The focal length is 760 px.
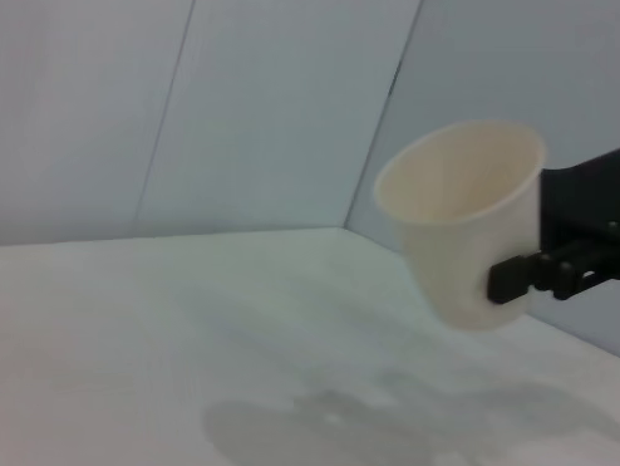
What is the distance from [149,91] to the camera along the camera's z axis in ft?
2.029

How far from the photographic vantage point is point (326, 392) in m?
0.503

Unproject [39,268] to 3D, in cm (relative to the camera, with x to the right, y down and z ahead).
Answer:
(-18.7, 2.4, 52.5)

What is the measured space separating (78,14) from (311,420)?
12.54 inches

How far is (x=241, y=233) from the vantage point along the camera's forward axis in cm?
81.3

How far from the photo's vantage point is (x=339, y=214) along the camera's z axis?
0.993 m

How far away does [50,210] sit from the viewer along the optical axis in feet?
1.906

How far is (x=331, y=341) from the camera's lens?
600mm

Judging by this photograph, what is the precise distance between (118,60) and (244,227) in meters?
0.278

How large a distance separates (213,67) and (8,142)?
208mm

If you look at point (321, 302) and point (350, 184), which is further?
point (350, 184)

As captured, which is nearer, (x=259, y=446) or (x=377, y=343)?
(x=259, y=446)

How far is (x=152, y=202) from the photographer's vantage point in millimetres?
676

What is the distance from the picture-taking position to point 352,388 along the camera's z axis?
1.724ft

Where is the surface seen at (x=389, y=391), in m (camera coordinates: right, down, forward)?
(0.057, 0.113, 0.545)

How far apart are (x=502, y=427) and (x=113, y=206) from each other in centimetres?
35.3

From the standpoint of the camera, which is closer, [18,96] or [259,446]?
[259,446]
